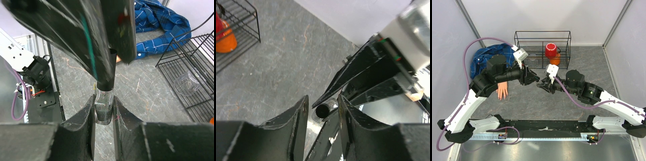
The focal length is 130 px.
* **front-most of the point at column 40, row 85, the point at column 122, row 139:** The point at column 122, row 139
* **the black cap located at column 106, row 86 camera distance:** 11.6 centimetres
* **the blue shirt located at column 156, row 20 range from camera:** 66.0 centimetres
